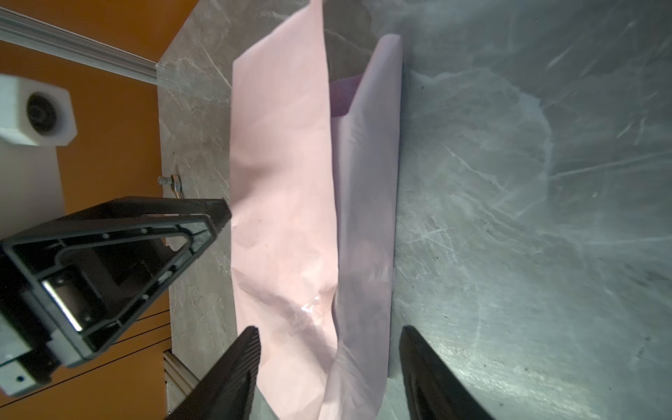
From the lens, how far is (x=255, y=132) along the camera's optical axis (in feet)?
0.643

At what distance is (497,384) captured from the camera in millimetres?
162

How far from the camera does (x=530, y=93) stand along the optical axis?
0.481ft

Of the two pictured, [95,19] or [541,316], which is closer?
[541,316]

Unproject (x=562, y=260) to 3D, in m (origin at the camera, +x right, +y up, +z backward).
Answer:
(0.139, -0.032, -0.140)

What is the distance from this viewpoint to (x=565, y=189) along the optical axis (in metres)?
0.138

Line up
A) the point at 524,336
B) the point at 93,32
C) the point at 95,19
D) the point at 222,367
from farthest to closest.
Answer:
the point at 93,32
the point at 95,19
the point at 524,336
the point at 222,367

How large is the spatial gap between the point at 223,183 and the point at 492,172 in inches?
14.79

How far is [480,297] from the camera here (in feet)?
0.547

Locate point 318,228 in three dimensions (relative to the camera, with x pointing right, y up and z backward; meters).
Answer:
(-0.007, -0.016, -0.157)

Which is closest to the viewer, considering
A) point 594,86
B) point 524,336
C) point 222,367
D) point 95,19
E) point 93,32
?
point 222,367

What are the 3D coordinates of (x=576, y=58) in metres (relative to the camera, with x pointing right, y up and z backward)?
(0.141, 0.076, -0.134)

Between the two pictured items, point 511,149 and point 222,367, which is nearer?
point 222,367

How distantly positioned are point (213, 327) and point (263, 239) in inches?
13.82

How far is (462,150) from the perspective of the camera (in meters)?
0.171

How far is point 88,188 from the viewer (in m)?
0.549

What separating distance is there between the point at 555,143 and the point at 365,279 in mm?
141

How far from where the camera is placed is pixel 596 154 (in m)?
0.130

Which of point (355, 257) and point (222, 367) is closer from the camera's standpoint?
point (222, 367)

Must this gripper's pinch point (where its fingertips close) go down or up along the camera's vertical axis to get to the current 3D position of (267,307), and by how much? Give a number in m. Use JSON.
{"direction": "down", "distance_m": 0.028}

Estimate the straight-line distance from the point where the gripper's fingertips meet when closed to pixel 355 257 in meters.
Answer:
0.068

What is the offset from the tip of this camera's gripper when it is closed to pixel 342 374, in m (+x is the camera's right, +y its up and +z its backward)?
(0.010, -0.050, -0.054)

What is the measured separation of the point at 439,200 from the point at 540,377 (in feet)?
0.393

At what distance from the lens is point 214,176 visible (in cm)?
42.4

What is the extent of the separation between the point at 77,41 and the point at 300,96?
0.725 metres

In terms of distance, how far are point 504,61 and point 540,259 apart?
0.397ft

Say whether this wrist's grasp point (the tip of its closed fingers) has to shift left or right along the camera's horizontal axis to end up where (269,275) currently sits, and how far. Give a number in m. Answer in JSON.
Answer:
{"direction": "left", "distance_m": 0.047}
